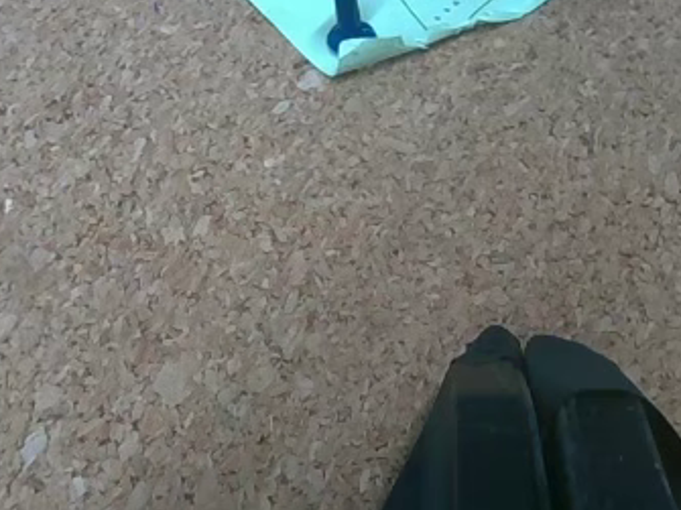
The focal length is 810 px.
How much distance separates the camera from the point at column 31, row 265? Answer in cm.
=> 11.9
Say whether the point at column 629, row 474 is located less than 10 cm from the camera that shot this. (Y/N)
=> Y
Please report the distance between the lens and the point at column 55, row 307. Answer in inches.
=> 4.5
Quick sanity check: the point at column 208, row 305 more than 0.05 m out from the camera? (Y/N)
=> Y
